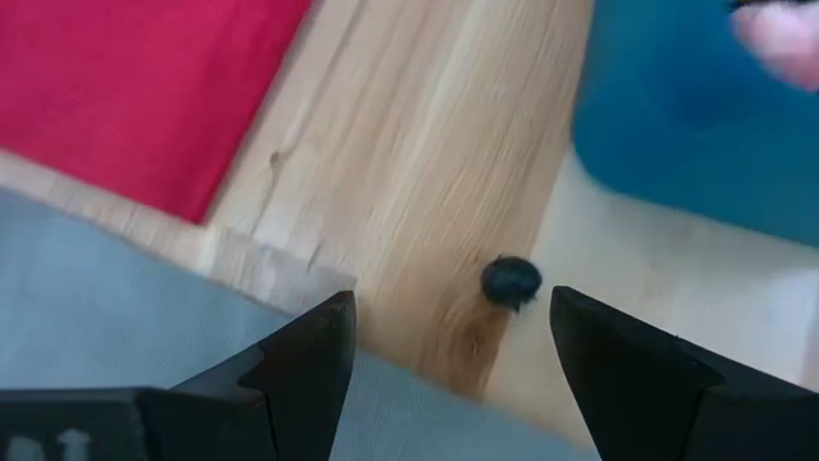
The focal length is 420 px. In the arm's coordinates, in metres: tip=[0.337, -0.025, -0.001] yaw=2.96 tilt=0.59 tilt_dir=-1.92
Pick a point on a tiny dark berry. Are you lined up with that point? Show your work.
Tiny dark berry: at (512, 281)
Where the gripper would land: (445, 308)
Error right in the image ≈ 0.018 m
Error up in the image ≈ 0.007 m
Image right, in the arm's axes = (cos(yaw), sin(yaw)) = (cos(2.96), sin(2.96)) = (-0.984, 0.181)
Image up, in the arm's axes = (-sin(yaw), cos(yaw)) = (-0.181, -0.984)
Move = error right · image right + error up · image up = 0.018 · (-0.984, 0.181) + 0.007 · (-0.181, -0.984) = (-0.019, -0.004) m
Goal = tip + move = (0.337, -0.025) + (-0.019, -0.004) = (0.318, -0.029) m
Distance to move = √((-0.019)² + (-0.004)²) = 0.019 m
Lined up (within 0.02 m)? 0.019 < 0.02, so yes
